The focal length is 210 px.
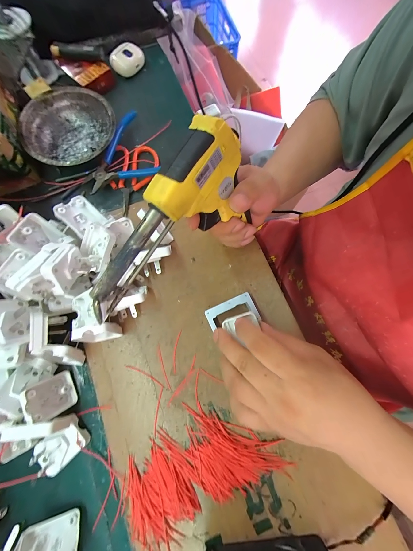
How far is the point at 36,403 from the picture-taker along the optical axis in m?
0.218

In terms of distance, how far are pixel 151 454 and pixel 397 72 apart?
18.51 inches

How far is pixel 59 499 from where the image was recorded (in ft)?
0.724

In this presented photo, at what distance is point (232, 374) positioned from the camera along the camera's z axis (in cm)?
19.9

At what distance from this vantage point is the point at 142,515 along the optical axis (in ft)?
0.708

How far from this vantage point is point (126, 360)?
0.838 ft

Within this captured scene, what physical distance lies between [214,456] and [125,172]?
1.241 ft

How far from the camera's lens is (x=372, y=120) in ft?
0.805

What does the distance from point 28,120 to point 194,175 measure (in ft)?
1.031

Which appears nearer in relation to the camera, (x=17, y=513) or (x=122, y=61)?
(x=17, y=513)

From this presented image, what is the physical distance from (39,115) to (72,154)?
7.0cm

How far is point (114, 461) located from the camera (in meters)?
0.231

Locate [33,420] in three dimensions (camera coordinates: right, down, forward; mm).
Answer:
(-170, 142, 203)

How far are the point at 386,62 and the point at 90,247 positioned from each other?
0.375m

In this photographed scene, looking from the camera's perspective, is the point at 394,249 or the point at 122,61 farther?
the point at 122,61

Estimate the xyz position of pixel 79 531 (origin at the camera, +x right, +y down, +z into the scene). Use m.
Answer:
(-0.128, 0.257, 0.209)

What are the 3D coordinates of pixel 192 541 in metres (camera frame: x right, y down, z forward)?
(-0.014, 0.276, 0.215)

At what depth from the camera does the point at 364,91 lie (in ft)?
0.796

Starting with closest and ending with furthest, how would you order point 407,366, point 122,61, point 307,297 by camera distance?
point 407,366, point 307,297, point 122,61

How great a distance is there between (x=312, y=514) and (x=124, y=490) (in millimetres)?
202

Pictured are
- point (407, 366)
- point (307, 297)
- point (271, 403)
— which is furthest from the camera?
point (307, 297)

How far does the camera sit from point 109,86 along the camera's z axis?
13.70 inches
